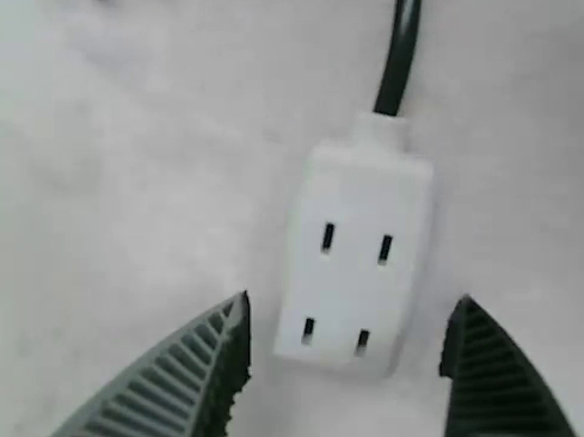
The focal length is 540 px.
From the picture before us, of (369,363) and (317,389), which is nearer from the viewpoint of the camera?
(369,363)

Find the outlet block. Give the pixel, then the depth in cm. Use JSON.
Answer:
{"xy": [366, 227], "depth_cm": 11.4}

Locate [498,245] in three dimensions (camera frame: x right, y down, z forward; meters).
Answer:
(0.050, 0.006, 0.132)

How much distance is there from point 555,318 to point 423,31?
77mm

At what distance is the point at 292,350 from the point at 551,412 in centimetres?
5.3

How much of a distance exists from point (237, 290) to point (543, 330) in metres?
0.08

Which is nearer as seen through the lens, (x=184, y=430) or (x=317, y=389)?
(x=184, y=430)

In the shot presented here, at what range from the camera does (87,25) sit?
12.7 cm

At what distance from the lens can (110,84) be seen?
0.426 feet

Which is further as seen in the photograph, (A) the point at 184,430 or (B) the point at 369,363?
(B) the point at 369,363

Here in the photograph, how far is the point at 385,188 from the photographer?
11.3 centimetres

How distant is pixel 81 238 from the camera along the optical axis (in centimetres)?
14.3

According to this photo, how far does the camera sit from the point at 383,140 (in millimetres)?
116

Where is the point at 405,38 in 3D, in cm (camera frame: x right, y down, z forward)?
(2.4, -3.9, 11.6)

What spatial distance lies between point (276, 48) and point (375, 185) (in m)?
0.04

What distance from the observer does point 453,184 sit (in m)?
0.13

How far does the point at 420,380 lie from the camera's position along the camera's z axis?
145 mm

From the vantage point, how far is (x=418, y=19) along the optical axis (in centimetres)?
11.7
